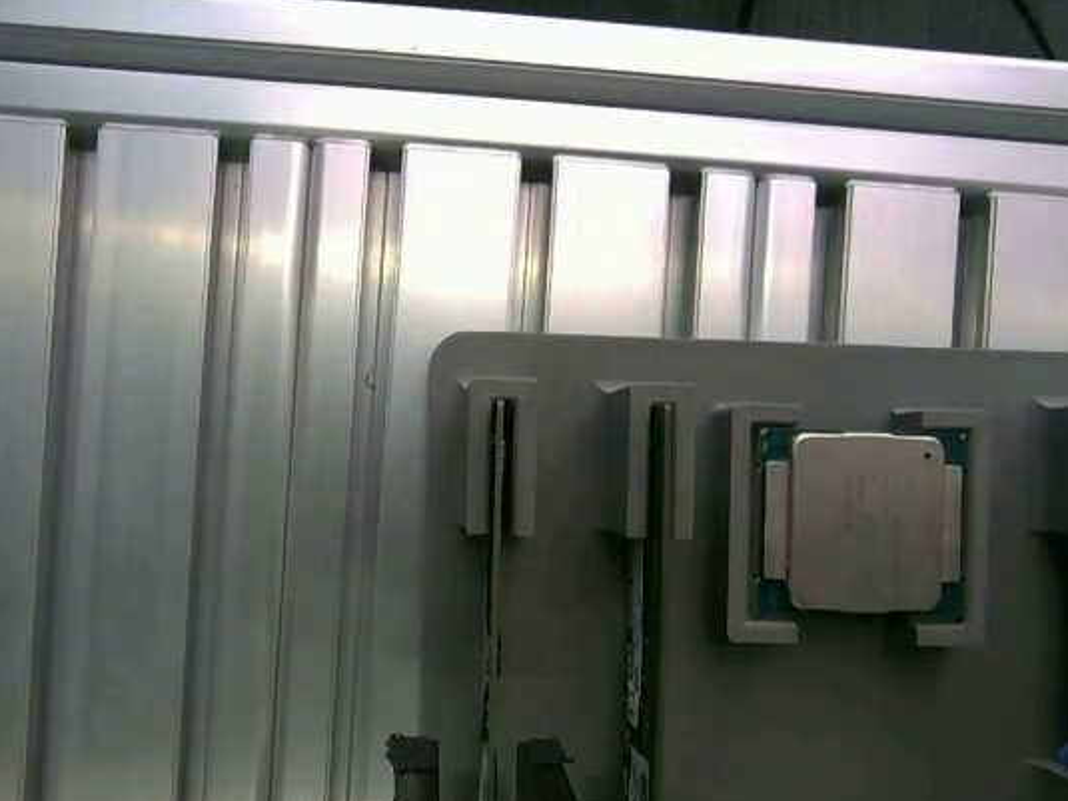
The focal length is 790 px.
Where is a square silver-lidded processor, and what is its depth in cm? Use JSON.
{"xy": [859, 522], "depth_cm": 18.8}
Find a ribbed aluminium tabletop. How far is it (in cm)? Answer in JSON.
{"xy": [104, 482], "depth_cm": 20.3}
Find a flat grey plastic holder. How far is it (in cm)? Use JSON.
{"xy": [801, 782], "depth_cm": 20.0}
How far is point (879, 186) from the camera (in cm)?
21.1
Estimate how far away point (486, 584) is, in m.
0.190
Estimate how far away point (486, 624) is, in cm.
18.5
